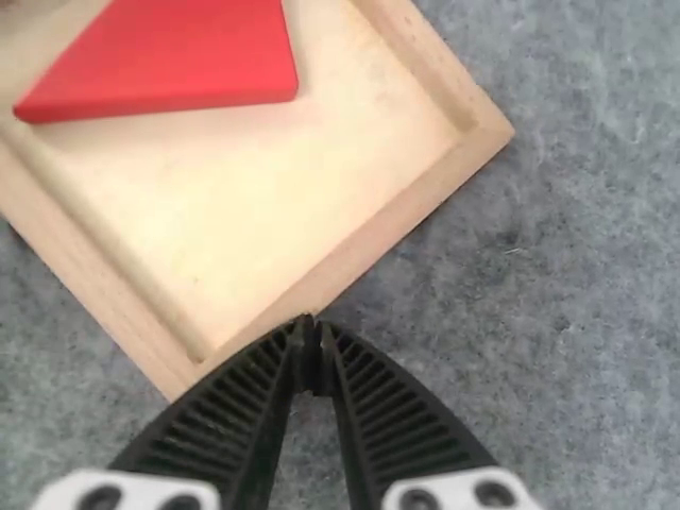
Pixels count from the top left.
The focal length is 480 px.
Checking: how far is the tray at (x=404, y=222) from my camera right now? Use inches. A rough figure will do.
6 in
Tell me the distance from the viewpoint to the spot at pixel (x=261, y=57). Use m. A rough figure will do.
0.13 m
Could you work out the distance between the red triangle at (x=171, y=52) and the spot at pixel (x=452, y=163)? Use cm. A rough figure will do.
8 cm
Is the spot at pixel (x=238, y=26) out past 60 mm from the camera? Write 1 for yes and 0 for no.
1
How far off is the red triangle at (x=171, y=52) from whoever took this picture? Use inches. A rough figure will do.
5 in
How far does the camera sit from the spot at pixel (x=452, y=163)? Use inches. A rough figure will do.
6 in
